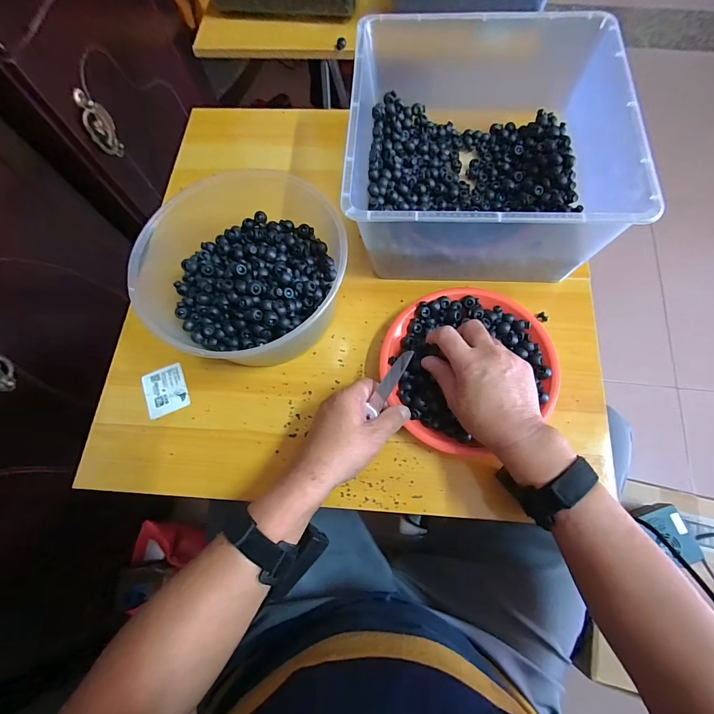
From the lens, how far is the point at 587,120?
1.478ft

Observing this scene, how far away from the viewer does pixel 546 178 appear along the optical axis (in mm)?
478

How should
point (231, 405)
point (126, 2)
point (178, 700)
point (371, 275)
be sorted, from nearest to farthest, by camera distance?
1. point (178, 700)
2. point (231, 405)
3. point (371, 275)
4. point (126, 2)

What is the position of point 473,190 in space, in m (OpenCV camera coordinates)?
(0.162, -0.228, 0.518)

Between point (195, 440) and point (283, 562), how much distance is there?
7.42 inches

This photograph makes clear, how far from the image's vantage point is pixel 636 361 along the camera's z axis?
98.1cm

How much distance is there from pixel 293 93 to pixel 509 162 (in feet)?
3.170

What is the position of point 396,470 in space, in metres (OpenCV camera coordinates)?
(0.045, 0.127, 0.411)

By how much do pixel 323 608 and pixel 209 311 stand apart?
360 millimetres

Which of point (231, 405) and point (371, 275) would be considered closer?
point (231, 405)

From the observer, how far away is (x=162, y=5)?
0.621 m

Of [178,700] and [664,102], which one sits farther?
[664,102]

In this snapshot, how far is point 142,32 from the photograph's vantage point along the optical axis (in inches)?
23.27

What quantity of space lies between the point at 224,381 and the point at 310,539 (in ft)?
0.696

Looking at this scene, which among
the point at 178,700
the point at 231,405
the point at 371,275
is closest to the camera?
the point at 178,700

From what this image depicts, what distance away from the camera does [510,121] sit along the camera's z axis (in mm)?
534

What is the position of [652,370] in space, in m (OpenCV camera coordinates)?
(0.774, 0.036, 0.941)

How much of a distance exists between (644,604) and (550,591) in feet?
0.522

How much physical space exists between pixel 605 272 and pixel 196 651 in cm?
128.9

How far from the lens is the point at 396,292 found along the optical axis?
489 mm

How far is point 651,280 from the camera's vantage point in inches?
37.65

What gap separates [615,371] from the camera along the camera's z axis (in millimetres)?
1044

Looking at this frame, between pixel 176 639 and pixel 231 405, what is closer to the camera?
pixel 176 639
